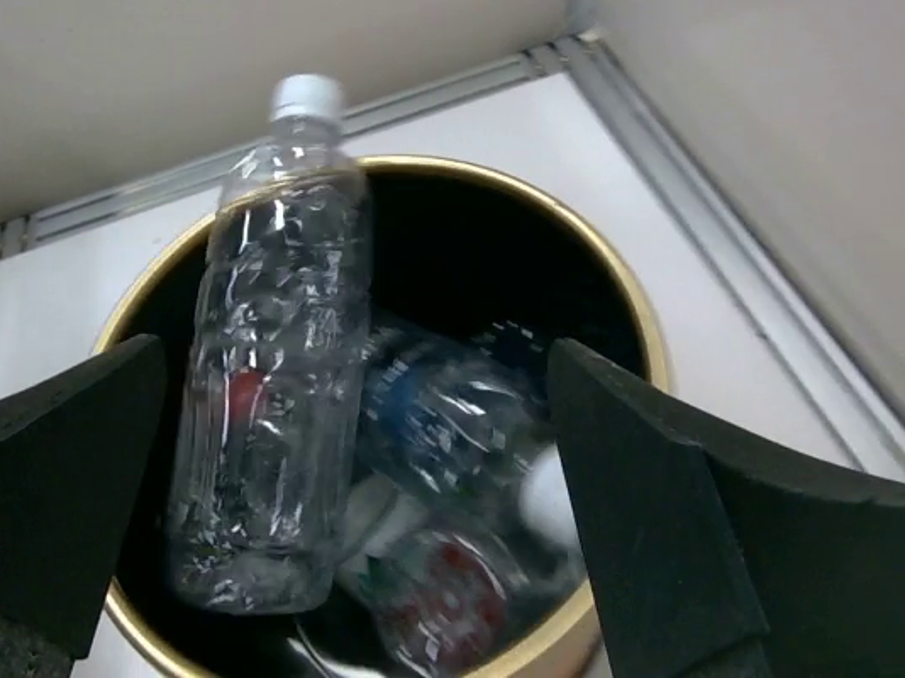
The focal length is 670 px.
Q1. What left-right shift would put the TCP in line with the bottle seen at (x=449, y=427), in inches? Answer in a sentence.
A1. Relative to the jaws, the side-to-side position of the bottle seen at (x=449, y=427) is 1.6 in to the right.

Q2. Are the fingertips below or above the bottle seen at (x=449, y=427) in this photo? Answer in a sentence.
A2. The fingertips appear above the bottle seen at (x=449, y=427) in the photo.

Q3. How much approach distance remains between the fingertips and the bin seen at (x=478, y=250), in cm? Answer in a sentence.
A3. Along where the gripper points, the separation between its tips and the bin seen at (x=478, y=250) is 13.6 cm.

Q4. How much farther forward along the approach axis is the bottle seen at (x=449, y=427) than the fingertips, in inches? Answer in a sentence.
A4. Only counting the approach direction, the bottle seen at (x=449, y=427) is forward of the fingertip plane by 2.7 in.

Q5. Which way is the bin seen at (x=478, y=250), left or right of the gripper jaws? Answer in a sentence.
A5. To bring the tool in line with the bin seen at (x=478, y=250), nudge it right.

